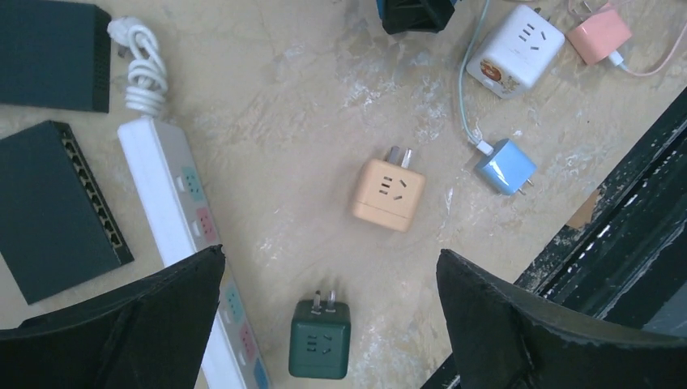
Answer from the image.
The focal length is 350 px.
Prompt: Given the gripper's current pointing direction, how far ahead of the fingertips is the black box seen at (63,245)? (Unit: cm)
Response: 11.2

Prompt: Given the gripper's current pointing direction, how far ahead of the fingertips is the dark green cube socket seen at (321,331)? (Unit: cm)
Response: 4.2

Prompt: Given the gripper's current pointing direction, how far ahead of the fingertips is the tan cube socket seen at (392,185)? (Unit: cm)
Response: 13.7

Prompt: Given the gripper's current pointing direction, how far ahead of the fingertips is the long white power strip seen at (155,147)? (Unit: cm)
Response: 14.1

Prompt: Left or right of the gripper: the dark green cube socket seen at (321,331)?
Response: left

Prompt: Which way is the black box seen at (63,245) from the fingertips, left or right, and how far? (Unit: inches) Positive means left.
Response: +10.8

